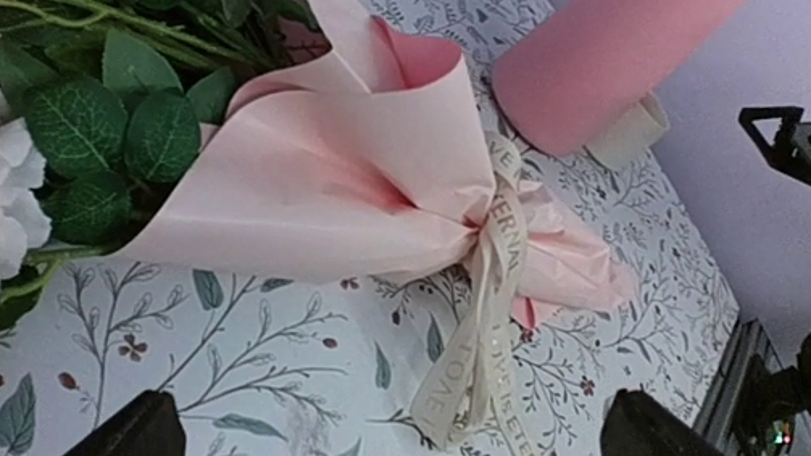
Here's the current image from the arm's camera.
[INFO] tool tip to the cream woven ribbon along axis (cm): 12.7
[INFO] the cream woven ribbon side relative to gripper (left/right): right
